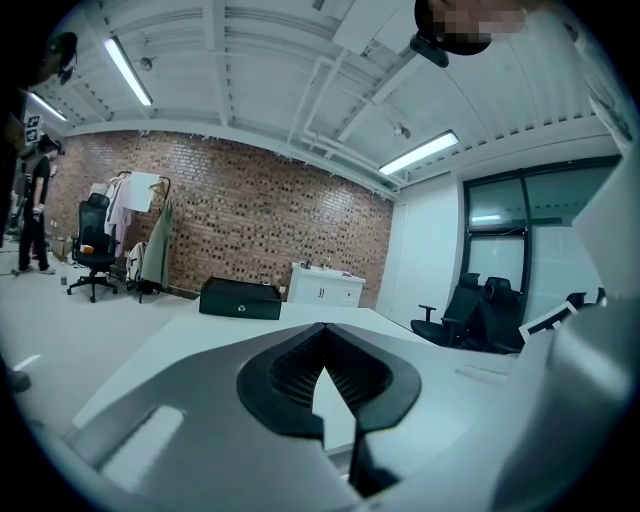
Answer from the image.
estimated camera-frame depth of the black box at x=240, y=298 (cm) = 39
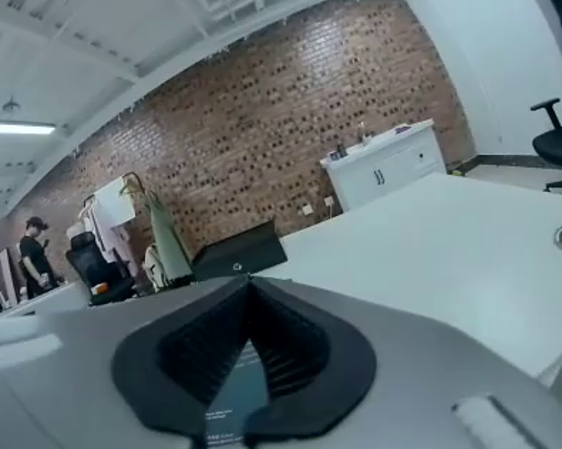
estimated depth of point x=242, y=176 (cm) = 229
